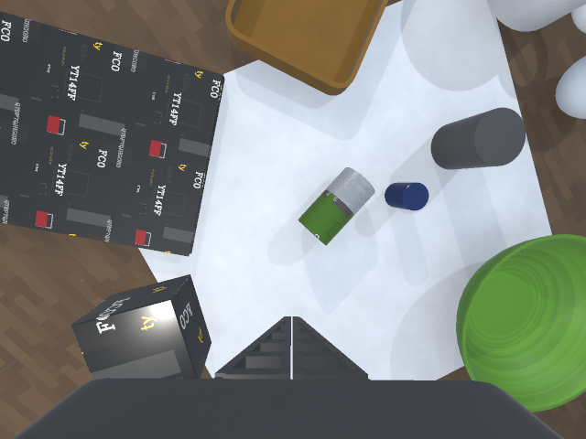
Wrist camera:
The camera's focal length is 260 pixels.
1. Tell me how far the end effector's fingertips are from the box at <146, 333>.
Roughly 0.117 metres
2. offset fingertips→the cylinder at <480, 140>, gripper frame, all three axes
Right 0.140 metres / up 0.115 metres / forward 0.063 metres
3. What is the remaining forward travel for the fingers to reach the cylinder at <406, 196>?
Roughly 0.081 metres
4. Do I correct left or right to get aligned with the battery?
Right
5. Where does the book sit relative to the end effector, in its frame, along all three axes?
Left 0.146 metres / up 0.118 metres / forward 0.069 metres
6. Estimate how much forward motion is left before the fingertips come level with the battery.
Roughly 0.075 metres
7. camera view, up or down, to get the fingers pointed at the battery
Up
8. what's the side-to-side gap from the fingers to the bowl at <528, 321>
Right 0.252 metres
